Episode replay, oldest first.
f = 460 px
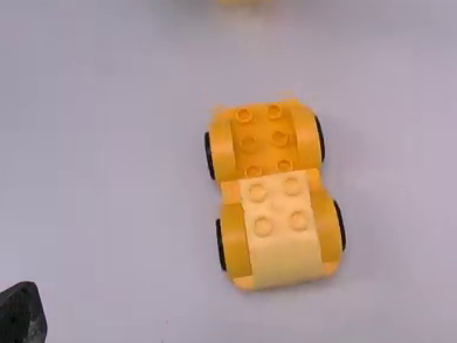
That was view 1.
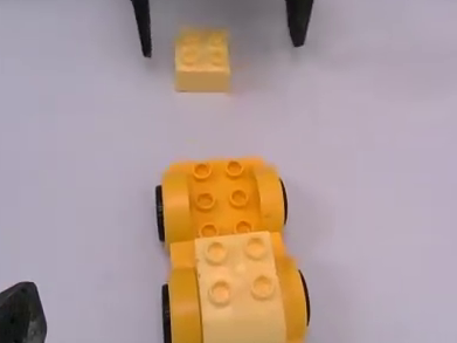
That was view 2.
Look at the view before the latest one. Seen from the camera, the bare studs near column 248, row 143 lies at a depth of 9.4in.
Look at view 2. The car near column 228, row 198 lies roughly 4.9in from the fingertips.
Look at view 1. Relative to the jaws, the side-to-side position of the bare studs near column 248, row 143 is 0.4in to the left.
